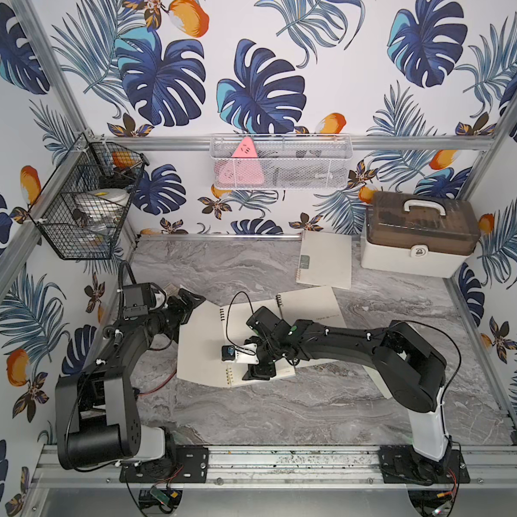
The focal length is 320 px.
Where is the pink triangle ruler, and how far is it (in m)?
(244, 168), 0.887 m
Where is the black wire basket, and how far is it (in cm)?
(82, 211), 83.1 cm
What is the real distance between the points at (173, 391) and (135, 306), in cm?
29.7
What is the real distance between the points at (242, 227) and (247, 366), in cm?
61.5
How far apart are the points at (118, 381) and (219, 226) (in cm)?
86.6
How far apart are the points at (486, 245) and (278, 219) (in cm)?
68.8
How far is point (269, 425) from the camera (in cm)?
82.3
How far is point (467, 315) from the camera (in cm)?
107.9
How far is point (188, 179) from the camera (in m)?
1.08
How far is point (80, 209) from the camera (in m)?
0.84
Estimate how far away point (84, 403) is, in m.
0.47
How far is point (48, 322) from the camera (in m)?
0.81
